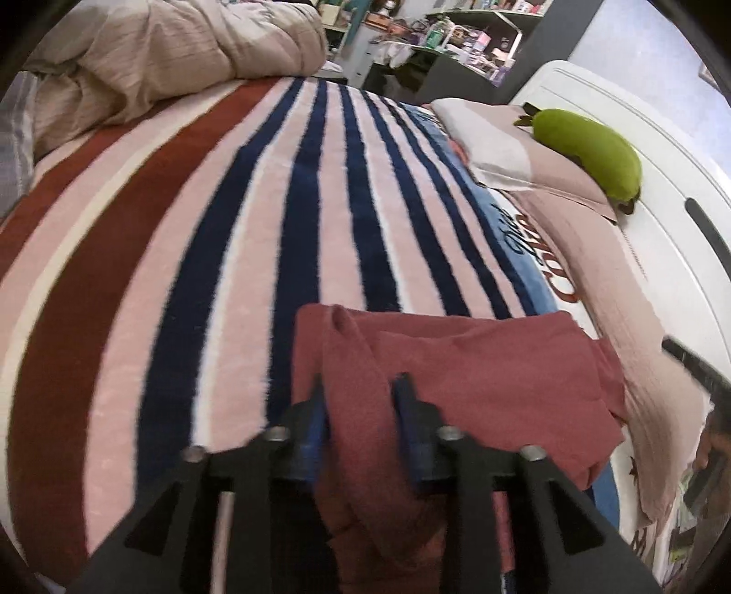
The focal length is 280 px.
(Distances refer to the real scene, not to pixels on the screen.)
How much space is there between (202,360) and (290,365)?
5.2 centimetres

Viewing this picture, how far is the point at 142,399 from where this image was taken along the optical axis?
10.7cm

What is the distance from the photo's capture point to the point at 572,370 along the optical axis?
179 mm

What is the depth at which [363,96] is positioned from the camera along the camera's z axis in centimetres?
68.7

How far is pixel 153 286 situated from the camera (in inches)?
5.71

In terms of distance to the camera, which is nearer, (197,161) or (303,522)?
(303,522)

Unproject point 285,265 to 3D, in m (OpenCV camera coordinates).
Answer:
(-0.057, -0.031, 0.199)

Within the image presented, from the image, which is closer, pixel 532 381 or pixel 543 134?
pixel 532 381

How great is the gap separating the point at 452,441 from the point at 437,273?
0.681 feet

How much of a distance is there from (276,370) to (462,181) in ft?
1.549

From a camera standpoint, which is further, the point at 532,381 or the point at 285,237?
the point at 285,237

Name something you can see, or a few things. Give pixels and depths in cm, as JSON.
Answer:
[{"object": "dusty red soft-cloth pants", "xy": [480, 384], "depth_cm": 15.1}]

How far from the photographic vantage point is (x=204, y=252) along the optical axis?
177 mm

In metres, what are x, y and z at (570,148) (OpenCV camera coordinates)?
(0.537, -0.413, 0.486)

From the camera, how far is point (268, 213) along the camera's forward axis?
0.742 ft

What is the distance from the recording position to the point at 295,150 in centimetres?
31.7

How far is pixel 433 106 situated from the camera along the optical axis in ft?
2.697

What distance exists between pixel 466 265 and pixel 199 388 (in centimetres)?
27.8
